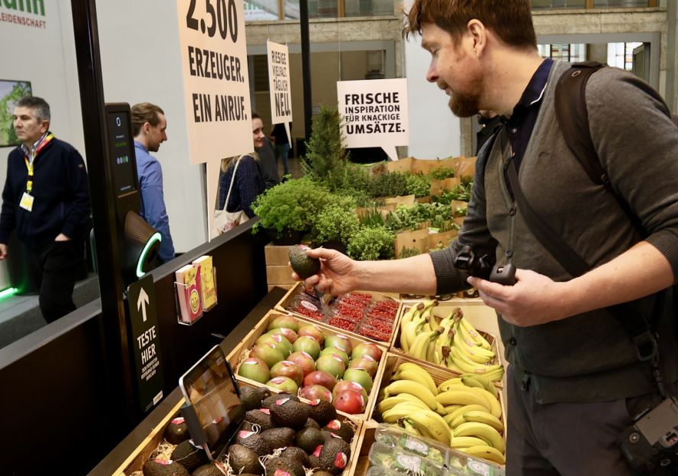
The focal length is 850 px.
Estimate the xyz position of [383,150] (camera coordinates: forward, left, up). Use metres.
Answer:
(7.76, -0.43, 0.78)

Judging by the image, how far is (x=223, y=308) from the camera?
3610 mm

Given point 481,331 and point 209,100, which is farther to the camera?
point 481,331

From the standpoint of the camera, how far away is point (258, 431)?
2.37 metres

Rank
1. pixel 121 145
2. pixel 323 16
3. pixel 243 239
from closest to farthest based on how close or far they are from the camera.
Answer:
pixel 121 145 < pixel 243 239 < pixel 323 16

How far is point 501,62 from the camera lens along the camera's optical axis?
1739 mm

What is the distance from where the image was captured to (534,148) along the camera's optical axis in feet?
5.47

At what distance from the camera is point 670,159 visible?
1.50 m

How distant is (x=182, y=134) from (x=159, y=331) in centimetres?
668

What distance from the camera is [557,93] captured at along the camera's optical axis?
165 centimetres

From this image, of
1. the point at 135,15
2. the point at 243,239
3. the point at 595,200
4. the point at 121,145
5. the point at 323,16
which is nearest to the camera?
the point at 595,200

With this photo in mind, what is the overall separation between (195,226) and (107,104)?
22.5 feet

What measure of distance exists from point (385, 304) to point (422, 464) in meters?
1.61

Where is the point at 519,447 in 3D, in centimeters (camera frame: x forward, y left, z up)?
(189, -42, -48)

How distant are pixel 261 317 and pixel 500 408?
1064mm

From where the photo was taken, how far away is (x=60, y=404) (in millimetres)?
2211

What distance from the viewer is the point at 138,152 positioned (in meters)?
5.78

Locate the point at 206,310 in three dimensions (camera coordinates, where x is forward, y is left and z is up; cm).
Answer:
(332, 48, -28)

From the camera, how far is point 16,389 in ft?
6.62

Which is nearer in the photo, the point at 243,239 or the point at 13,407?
the point at 13,407

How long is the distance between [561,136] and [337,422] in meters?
1.29

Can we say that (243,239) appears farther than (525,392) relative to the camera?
Yes

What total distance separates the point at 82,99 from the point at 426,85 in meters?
8.64
